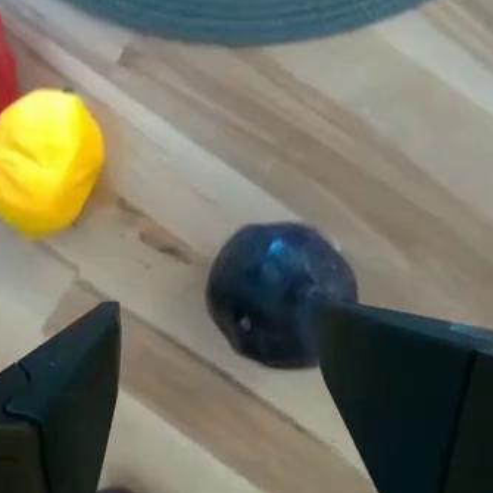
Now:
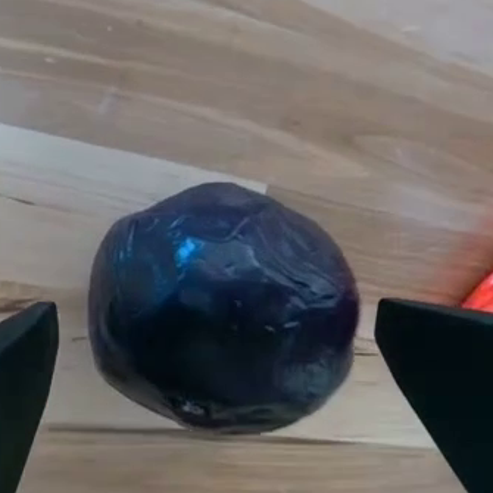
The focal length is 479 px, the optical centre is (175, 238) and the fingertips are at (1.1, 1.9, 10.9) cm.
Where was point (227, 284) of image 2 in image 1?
[288, 269]
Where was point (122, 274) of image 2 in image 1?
[239, 248]
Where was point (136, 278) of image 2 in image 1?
[244, 252]
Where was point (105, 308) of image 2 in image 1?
[222, 265]
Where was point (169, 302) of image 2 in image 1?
[256, 268]
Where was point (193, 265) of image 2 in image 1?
[276, 255]
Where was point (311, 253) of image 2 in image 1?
[336, 272]
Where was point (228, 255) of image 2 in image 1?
[294, 256]
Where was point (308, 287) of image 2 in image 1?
[325, 285]
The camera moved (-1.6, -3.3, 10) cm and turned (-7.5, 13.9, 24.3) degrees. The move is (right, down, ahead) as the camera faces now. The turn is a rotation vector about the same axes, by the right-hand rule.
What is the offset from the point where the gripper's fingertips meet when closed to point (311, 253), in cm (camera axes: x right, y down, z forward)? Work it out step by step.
In image 1: (336, 272)
Lens distortion: small
With the camera's turn undone = (336, 272) rotated by (7.5, -13.9, -24.3) degrees = (205, 168)
Disparity in x = 205 − 311 = -106 px
Pixels from centre = 205 − 175 = 30 px
Depth = (focal length × move right − pixels from centre × move ahead) / disparity = (479 × (-1.6) − 30 × 10) / (-106) = (-766.4 − 300) / (-106) = -1066.4 / (-106) = 10.1 cm
Right of the camera = (x − centre x) × depth / focal length = (311 − 175) × 10.1 / 479 = 2.9 cm
Down from the camera = (y − centre y) × depth / focal length = (253 − 238) × 10.1 / 479 = 0.3 cm
Offset = (right, down, depth) − fingertips = (2.9, 0.3, 10.1) − (1.1, 1.9, 10.9) = (1.8, -1.6, -0.8) cm
Between the fingers? maybe
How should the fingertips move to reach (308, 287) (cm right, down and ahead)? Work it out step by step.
In image 1: (325, 285)
Lens distortion: small
With the camera's turn undone = (325, 285) rotated by (7.5, -13.9, -24.3) degrees = (200, 184)
Disparity in x = 200 − 308 = -108 px
Pixels from centre = 200 − 175 = 25 px
Depth = (focal length × move right − pixels from centre × move ahead) / disparity = (479 × (-1.6) − 25 × 10) / (-108) = (-766.4 − 250) / (-108) = -1016.4 / (-108) = 9.4 cm
Right of the camera = (x − centre x) × depth / focal length = (308 − 175) × 9.4 / 479 = 2.6 cm
Down from the camera = (y − centre y) × depth / focal length = (287 − 238) × 9.4 / 479 = 1.0 cm
Offset = (right, down, depth) − fingertips = (2.6, 1.0, 9.4) − (1.1, 1.9, 10.9) = (1.5, -0.9, -1.5) cm
Between the fingers? maybe
